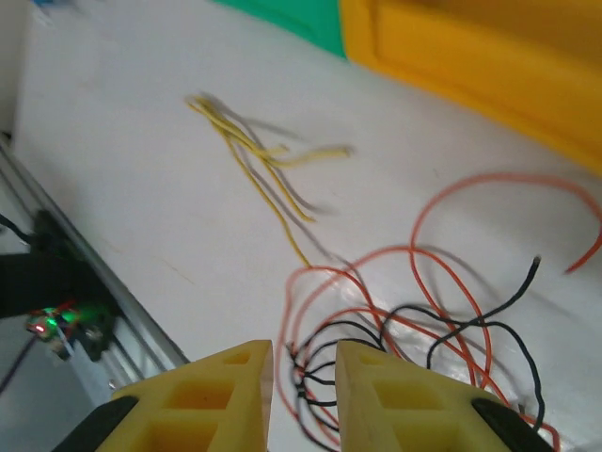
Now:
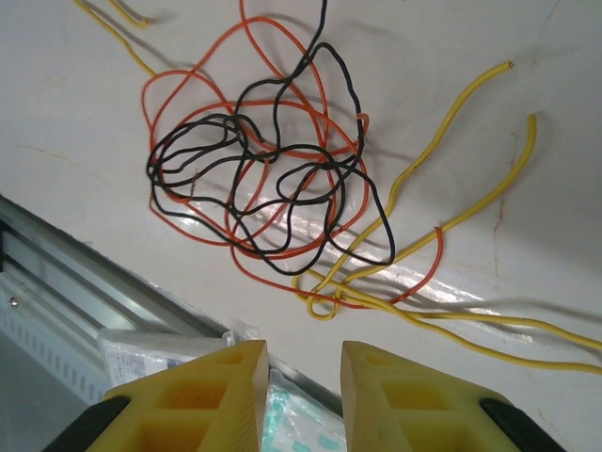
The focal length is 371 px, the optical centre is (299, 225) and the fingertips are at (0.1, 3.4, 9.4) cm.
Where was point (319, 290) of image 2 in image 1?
out of view
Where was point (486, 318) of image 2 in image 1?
out of view
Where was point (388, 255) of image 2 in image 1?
out of view
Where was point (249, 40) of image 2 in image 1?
[411, 264]
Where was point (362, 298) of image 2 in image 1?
out of view
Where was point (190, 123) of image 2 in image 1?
[335, 323]
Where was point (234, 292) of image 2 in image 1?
out of view
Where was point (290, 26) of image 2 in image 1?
[457, 269]
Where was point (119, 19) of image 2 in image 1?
[283, 199]
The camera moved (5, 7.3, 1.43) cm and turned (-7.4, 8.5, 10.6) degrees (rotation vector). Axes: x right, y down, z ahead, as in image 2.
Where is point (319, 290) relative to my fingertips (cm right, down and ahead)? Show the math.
Match in image 1: out of view, so can't triangulate
Depth ≈ 17.2 cm
Right of the camera = (x − centre x) × depth / focal length = (319 − 299) × 17.2 / 371 = 0.9 cm
Down from the camera = (y − centre y) × depth / focal length = (290 − 225) × 17.2 / 371 = 3.0 cm
Offset = (right, down, depth) − fingertips = (0.9, 3.0, 17.2) − (0.1, 3.4, 9.4) = (0.8, -0.4, 7.8) cm
Between the fingers? no
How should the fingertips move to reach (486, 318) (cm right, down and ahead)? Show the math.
Match in image 1: out of view, so can't triangulate
Depth ≈ 14.7 cm
Right of the camera = (x − centre x) × depth / focal length = (486 − 299) × 14.7 / 371 = 7.4 cm
Down from the camera = (y − centre y) × depth / focal length = (318 − 225) × 14.7 / 371 = 3.7 cm
Offset = (right, down, depth) − fingertips = (7.4, 3.7, 14.7) − (0.1, 3.4, 9.4) = (7.3, 0.3, 5.3) cm
Between the fingers? no
